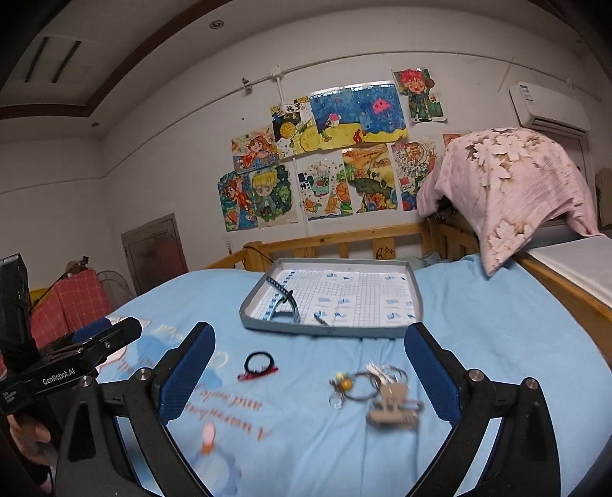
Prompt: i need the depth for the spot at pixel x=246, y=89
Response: 118.3 cm or so.

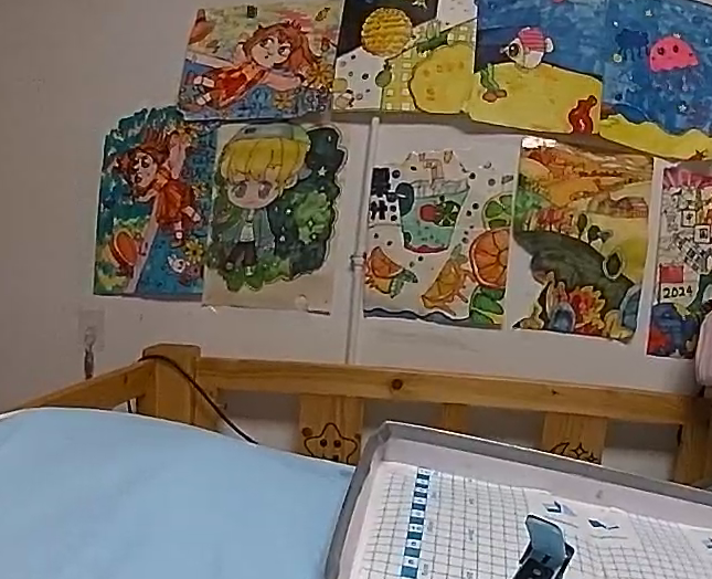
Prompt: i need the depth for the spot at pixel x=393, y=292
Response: 124.6 cm or so.

